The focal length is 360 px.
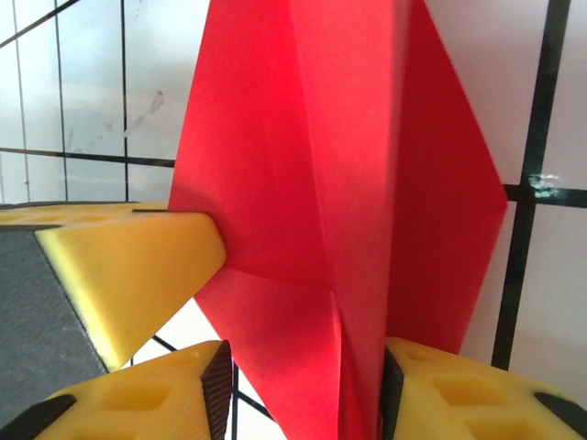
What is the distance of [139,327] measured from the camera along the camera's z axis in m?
0.082

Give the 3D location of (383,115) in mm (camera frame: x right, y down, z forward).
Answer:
(17, -21, 69)

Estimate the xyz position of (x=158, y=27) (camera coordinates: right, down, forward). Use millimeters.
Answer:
(-66, -96, 175)

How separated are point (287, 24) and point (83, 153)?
0.220m

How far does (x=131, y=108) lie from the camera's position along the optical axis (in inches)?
7.84

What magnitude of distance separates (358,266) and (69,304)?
6.2 centimetres

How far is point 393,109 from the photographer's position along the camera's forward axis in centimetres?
6.8

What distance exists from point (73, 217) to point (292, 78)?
6.4 centimetres

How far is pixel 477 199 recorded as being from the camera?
0.271 ft

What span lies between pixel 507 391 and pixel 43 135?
35.5 cm

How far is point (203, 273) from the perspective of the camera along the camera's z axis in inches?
3.73

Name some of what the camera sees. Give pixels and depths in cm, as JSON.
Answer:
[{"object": "folded paper", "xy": [303, 183], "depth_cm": 9.1}]

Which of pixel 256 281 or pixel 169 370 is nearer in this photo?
pixel 169 370

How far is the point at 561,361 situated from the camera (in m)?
0.083

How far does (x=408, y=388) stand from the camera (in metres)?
0.065

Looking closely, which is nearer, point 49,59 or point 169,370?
point 169,370

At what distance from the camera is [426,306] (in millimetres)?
90

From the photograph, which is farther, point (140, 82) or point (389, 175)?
point (140, 82)
